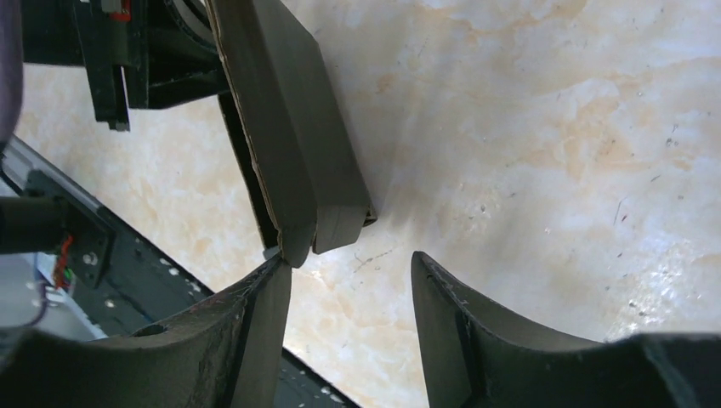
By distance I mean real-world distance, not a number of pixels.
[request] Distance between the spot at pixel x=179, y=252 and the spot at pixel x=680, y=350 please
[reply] 36.8 centimetres
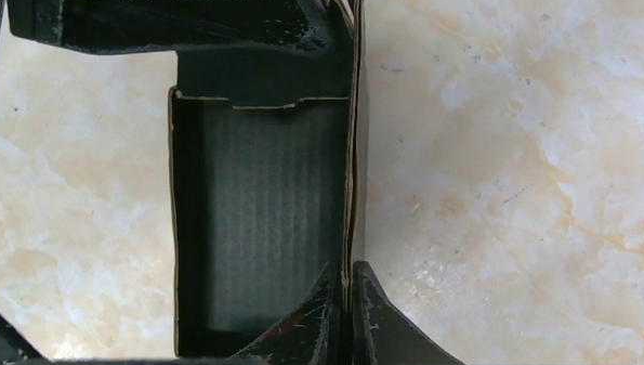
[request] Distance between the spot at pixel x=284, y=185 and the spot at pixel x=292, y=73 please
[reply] 5.4 centimetres
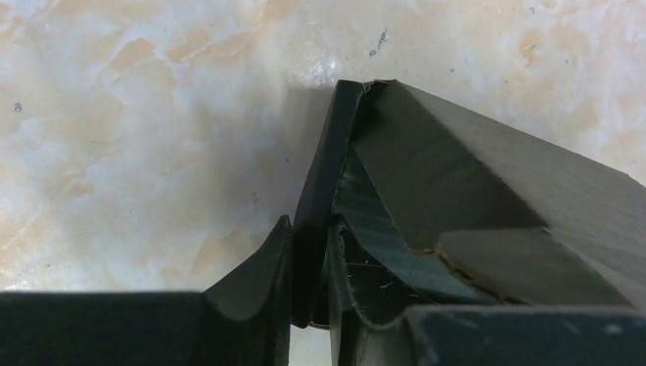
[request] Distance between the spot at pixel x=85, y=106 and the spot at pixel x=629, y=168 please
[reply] 25.0 centimetres
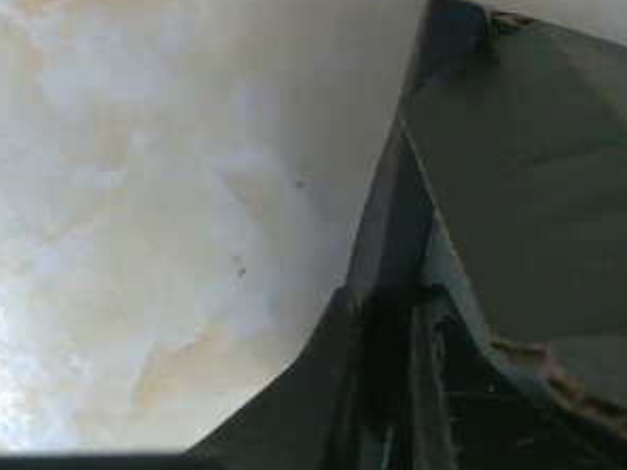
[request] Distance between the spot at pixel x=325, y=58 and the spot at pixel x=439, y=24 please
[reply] 2.0 centimetres
